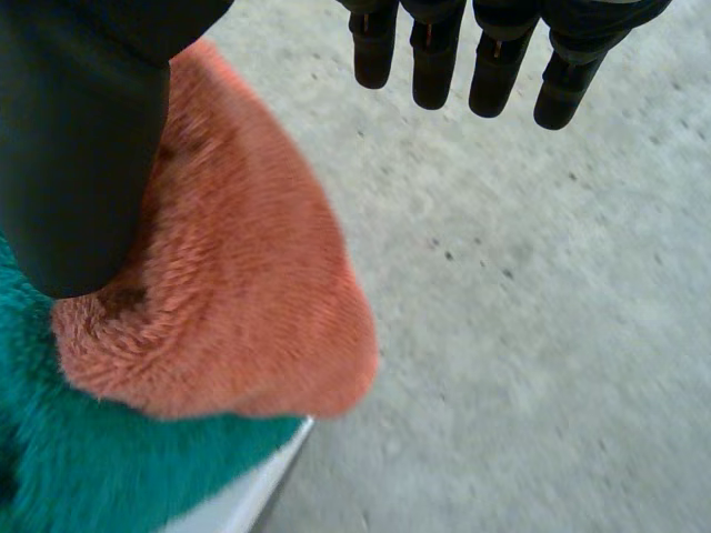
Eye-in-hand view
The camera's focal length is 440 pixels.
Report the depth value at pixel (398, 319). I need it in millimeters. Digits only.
537
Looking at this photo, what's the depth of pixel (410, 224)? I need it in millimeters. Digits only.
546
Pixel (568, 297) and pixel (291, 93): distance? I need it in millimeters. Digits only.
431
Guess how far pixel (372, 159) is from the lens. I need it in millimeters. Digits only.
556
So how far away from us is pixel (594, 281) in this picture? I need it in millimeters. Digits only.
521
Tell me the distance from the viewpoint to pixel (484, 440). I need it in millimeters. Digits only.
517
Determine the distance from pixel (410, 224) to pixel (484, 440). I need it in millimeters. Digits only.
273
